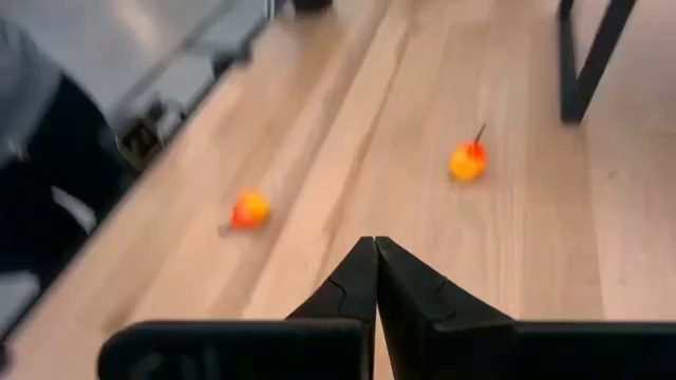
Input: Pixel [105, 333] is how far from the camera?
1) 26.4 centimetres
2) 39.9 centimetres
3) 17.4 centimetres
4) 60.3 centimetres
Output: 1
Input: Could you check which is nearer to the camera, pixel [444, 117] or pixel [491, 208]?
1) pixel [444, 117]
2) pixel [491, 208]
Output: 2
Input: camera to pixel [232, 251] distance pls
1) 56.7 centimetres
2) 14.7 centimetres
3) 28.9 centimetres
Output: 3
Input: From the camera's point of view, is pixel [245, 213] more than 21 centimetres away?
1) Yes
2) No
Output: 1
Input: I'm wondering how far pixel [429, 197] is from pixel [496, 191].
1) 5.5 centimetres
2) 14.1 centimetres
3) 8.8 centimetres
Output: 1
Input: What's the z-distance of pixel [496, 191] from the camera?
1) 44.3 centimetres
2) 27.9 centimetres
Output: 2
Input: So how far away from us is pixel [429, 197] in this picture?
1) 18.2 centimetres
2) 45.5 centimetres
3) 71.9 centimetres
4) 28.7 centimetres
Output: 4
